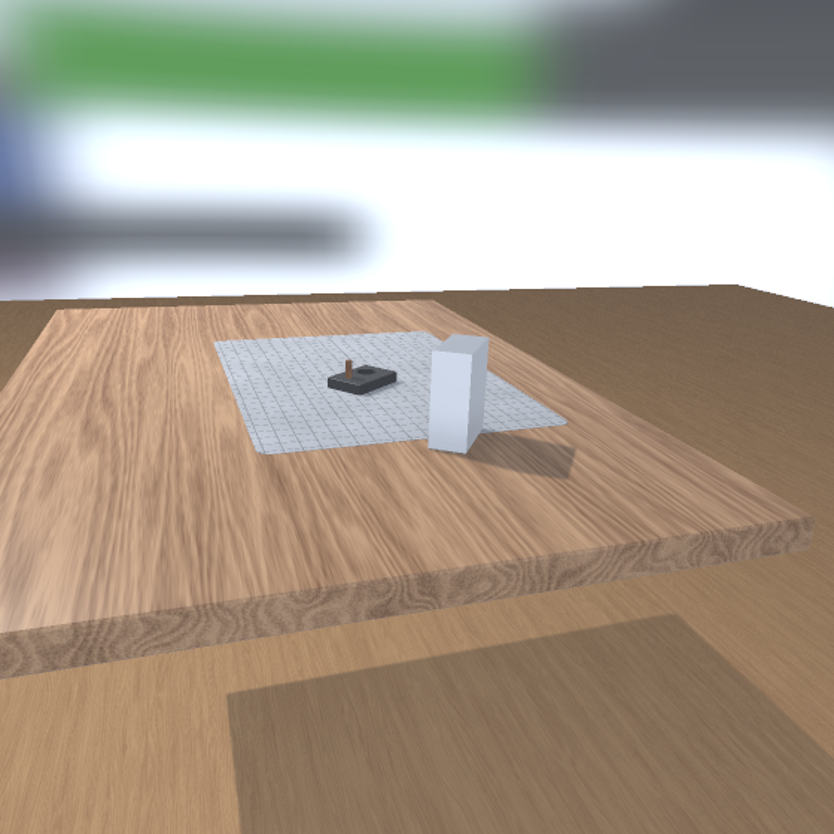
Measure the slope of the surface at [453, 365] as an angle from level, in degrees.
90
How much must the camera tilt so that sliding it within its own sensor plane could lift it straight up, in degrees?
20
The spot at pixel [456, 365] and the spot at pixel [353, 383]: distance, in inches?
7.9
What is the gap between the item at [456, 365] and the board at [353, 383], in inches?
4.9
